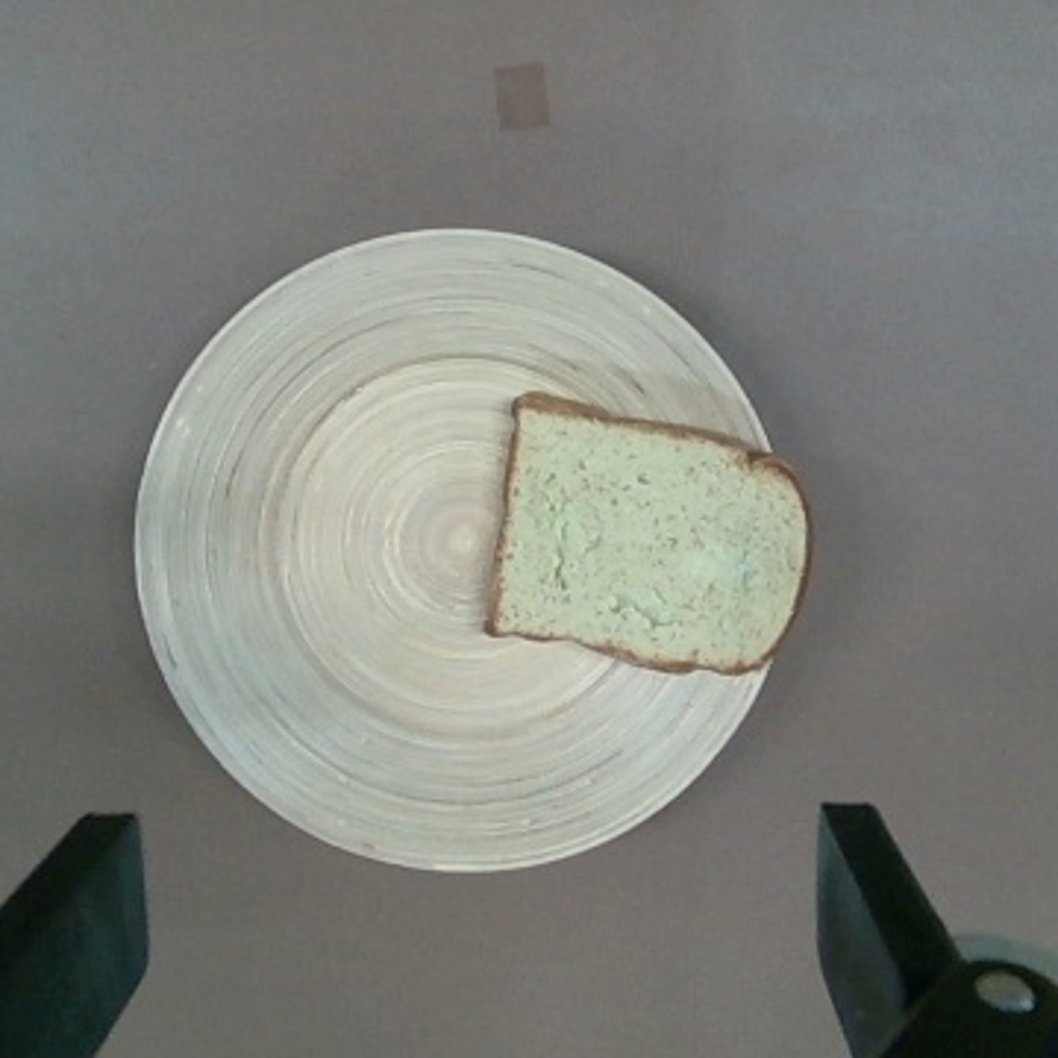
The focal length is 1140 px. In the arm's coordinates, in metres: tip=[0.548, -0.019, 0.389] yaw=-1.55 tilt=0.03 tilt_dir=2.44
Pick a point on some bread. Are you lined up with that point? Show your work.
Bread: at (650, 536)
Where the gripper would land: (550, 452)
Offset right in the picture ≈ 0.045 m
Offset up in the picture ≈ -0.037 m
Picture right, in the arm's axes = (cos(yaw), sin(yaw)) = (cos(-1.55), sin(-1.55)) = (0.021, -1.000)
Picture up, in the arm's axes = (-sin(yaw), cos(yaw)) = (1.000, 0.021)
Move = offset right × picture right + offset up × picture up = 0.045 × (0.021, -1.000) + (-0.037) × (1.000, 0.021) = (-0.036, -0.046) m
Target = tip + move = (0.548, -0.019) + (-0.036, -0.046) = (0.512, -0.065) m
Distance to move = √((-0.036)² + (-0.046)²) = 0.058 m
Lined up (within 0.02 m)? 0.058 ≥ 0.02, so no
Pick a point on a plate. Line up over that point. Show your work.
Plate: at (324, 468)
Where the gripper would land: (550, 452)
Offset right in the picture ≈ -0.109 m
Offset up in the picture ≈ -0.010 m
Picture right, in the arm's axes = (cos(yaw), sin(yaw)) = (cos(-1.55), sin(-1.55)) = (0.021, -1.000)
Picture up, in the arm's axes = (-sin(yaw), cos(yaw)) = (1.000, 0.021)
Move = offset right × picture right + offset up × picture up = -0.109 × (0.021, -1.000) + (-0.010) × (1.000, 0.021) = (-0.012, 0.109) m
Target = tip + move = (0.548, -0.019) + (-0.012, 0.109) = (0.536, 0.090) m
Distance to move = √((-0.012)² + 0.109²) = 0.110 m
Lined up already (within 0.02 m)? 0.110 ≥ 0.02, so no
